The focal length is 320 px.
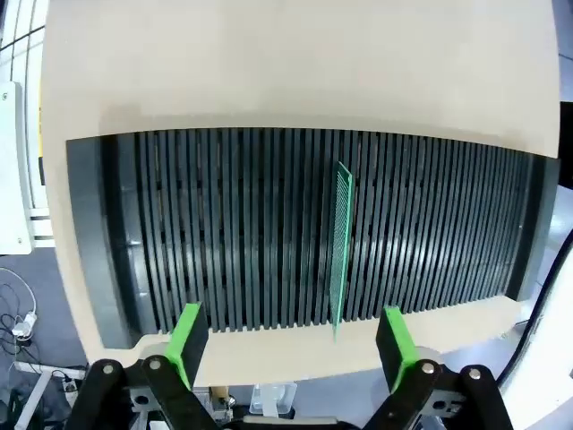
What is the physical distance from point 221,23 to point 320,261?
217mm

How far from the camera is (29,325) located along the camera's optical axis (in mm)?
1119

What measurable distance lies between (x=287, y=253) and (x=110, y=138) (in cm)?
16.8

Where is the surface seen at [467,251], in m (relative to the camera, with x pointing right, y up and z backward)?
(0.193, -0.029, -0.302)

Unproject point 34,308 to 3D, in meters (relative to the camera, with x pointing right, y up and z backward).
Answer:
(-1.192, -0.402, -1.142)

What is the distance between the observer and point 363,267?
28.1cm

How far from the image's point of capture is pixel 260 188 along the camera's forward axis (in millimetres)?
247

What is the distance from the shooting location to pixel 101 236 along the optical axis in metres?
0.209

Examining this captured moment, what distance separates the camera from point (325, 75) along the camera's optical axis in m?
0.248

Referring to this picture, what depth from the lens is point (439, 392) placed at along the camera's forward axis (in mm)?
84

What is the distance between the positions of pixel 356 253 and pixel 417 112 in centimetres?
14.4

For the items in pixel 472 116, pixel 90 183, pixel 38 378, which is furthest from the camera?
pixel 38 378

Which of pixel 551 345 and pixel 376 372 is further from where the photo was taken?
pixel 376 372

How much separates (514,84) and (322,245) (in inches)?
11.59

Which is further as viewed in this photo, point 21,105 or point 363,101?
point 21,105

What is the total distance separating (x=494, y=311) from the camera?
37.1cm

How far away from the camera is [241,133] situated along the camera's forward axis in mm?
234

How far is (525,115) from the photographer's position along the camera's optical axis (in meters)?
0.291

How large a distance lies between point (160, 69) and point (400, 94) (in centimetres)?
20.9

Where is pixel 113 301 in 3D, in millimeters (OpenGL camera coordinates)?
(-138, -62, -225)

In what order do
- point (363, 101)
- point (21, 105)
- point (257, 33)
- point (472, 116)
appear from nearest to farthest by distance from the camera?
point (257, 33)
point (363, 101)
point (472, 116)
point (21, 105)

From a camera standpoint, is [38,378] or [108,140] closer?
[108,140]

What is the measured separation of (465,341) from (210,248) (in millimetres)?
365
